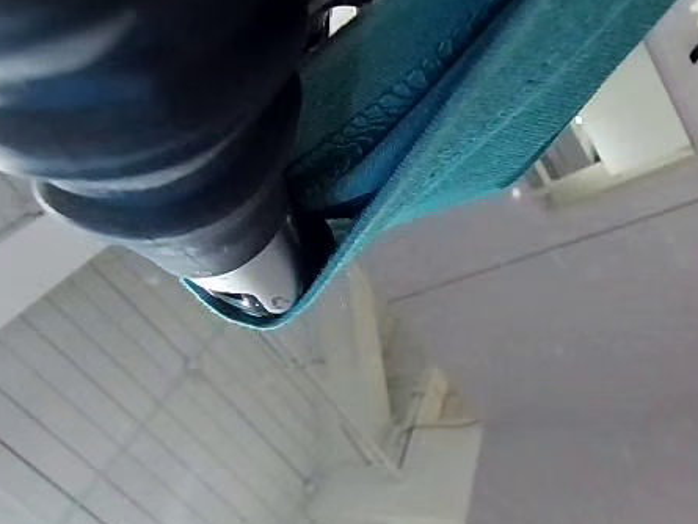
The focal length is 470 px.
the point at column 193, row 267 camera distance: 0.072 m.
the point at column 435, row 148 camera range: 0.085 m.
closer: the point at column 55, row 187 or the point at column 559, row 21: The point at column 55, row 187.
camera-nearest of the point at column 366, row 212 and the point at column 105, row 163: The point at column 105, row 163.
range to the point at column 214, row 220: 0.060 m.
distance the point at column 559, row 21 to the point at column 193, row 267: 0.074 m.
